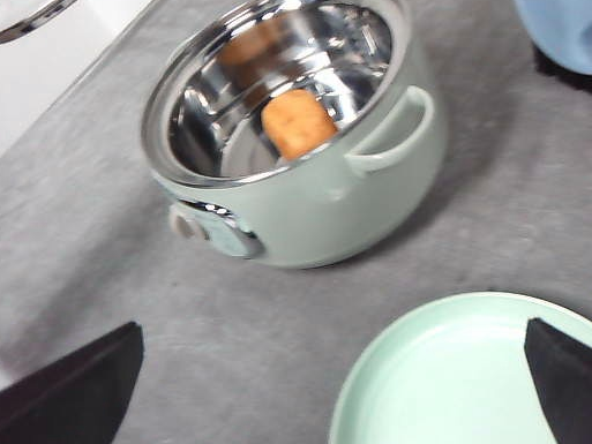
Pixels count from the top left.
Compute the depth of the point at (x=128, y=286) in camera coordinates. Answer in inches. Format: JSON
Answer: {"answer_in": 21.5}
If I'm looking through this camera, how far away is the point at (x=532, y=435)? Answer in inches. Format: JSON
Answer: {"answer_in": 12.0}
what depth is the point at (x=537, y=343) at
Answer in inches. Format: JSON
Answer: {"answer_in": 4.0}
